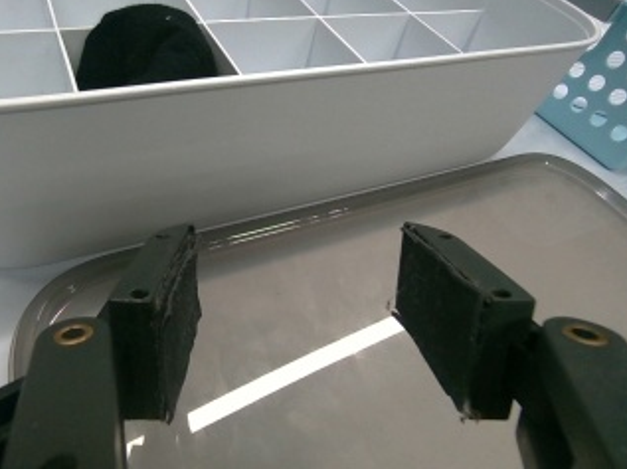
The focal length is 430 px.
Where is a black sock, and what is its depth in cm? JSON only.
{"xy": [143, 42], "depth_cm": 16.0}
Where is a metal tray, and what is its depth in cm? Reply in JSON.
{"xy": [568, 232], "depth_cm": 22.3}
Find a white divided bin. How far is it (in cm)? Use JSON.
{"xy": [250, 143], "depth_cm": 15.1}
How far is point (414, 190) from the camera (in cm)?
22.4
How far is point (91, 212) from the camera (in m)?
0.147
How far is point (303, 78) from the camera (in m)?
0.136
